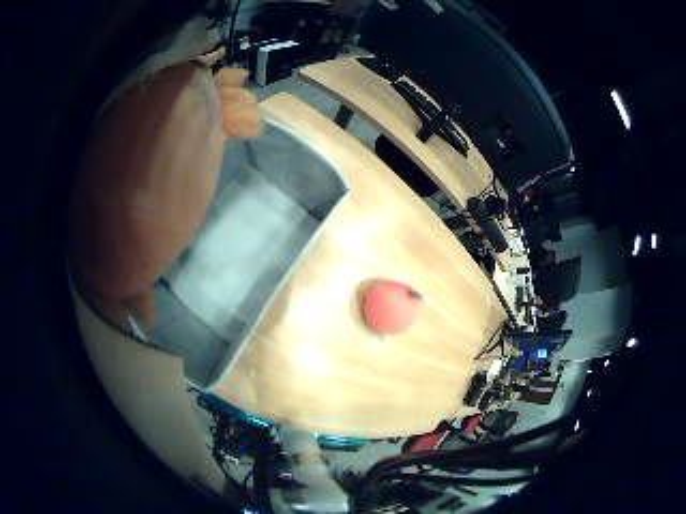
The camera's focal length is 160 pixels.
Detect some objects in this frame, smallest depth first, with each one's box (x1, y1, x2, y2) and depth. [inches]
1. pink round fruit: [362, 281, 422, 334], 11.5 in
2. gray plastic bin: [146, 120, 349, 388], 12.5 in
3. black keyboard: [392, 79, 469, 156], 19.8 in

